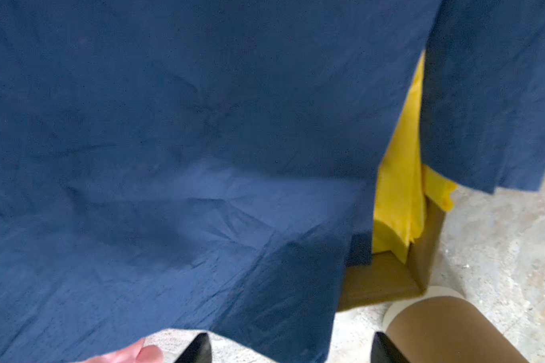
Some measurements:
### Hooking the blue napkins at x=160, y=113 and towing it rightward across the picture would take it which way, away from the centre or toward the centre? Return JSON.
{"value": "toward the centre"}

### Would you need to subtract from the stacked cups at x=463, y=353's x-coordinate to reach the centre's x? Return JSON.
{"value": "yes"}

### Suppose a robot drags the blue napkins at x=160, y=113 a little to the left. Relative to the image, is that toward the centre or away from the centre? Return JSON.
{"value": "away from the centre"}

